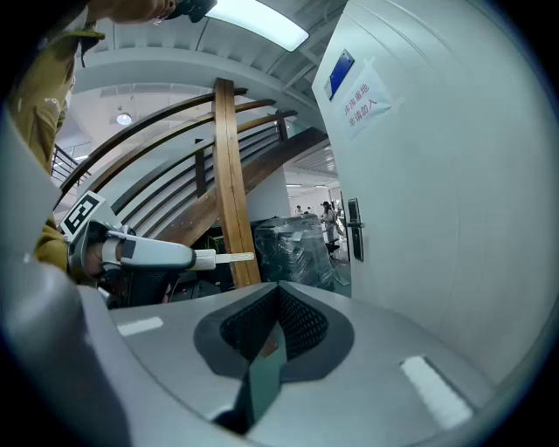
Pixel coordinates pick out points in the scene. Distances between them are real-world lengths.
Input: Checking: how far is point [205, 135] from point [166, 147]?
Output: About 0.67 m.
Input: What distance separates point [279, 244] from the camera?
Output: About 1.23 m.
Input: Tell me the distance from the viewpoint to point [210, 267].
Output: About 0.13 m.
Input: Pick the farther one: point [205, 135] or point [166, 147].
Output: Point [205, 135].
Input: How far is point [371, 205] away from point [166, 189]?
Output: About 2.30 m.
